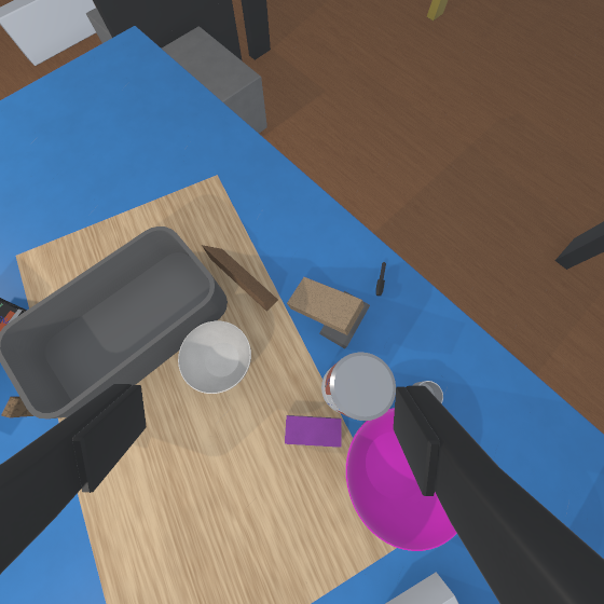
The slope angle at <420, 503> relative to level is 42 deg.
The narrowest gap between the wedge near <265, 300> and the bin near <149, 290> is 16 mm.
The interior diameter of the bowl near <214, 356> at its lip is 89 mm.
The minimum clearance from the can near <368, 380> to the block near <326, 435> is 7 mm.
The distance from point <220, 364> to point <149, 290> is 155 mm.
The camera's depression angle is 73 deg.
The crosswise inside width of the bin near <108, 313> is 124 mm.
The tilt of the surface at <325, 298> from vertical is 69 deg.
